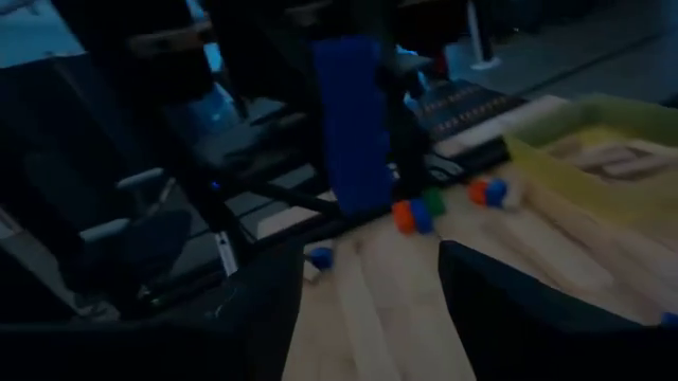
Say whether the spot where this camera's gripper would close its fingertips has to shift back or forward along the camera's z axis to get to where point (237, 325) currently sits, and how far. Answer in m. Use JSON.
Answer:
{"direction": "back", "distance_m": 0.052}

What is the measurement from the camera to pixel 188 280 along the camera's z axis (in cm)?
69.1

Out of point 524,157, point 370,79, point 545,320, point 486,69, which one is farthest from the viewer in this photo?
point 486,69

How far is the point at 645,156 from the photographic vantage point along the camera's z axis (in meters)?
0.498

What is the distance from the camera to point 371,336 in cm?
45.1

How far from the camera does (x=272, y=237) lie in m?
0.708

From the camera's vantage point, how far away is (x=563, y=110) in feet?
2.094

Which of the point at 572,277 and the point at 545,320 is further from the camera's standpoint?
the point at 572,277

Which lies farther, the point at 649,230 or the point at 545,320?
the point at 649,230

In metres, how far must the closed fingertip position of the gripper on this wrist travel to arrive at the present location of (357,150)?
0.041

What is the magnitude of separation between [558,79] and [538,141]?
2759mm

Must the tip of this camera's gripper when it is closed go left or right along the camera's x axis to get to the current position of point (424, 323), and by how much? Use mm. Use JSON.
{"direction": "right", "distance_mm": 94}

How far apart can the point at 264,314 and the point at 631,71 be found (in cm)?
338.9

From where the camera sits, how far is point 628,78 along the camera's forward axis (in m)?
2.453

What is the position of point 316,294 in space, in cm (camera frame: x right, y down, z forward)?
(-4.2, 16.5, 55.4)

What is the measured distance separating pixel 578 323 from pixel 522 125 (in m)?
0.671

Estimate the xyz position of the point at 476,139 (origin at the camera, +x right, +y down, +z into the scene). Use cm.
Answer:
(30.3, -12.0, 78.0)

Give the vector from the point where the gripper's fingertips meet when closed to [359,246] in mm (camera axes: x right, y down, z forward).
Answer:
(21, 78, 507)

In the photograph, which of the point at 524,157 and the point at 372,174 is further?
the point at 524,157

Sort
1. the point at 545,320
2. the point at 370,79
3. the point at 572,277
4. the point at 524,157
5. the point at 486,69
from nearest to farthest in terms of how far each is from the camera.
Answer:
the point at 545,320
the point at 370,79
the point at 572,277
the point at 524,157
the point at 486,69

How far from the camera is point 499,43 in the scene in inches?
161.68

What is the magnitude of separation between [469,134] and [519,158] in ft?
0.701

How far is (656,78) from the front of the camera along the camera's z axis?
7.660 ft

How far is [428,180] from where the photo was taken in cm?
65.6

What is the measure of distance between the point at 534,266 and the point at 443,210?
18.2 cm

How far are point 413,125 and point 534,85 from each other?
2818mm

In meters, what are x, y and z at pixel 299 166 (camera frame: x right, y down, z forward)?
(-0.127, -0.075, 1.023)
